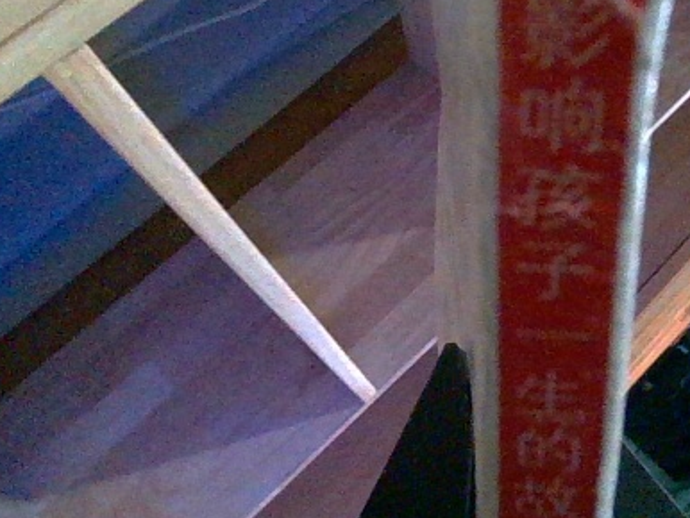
The red-spined book seen at 576,233 is at a depth of 4.9 cm.
The distance from the camera to the spot at 513,395 comes out to 5.6 cm.
The camera sees the spot at 224,247 at a depth of 38.4 cm.
The z-distance from the camera to the spot at 179,443 is 77.9 cm.
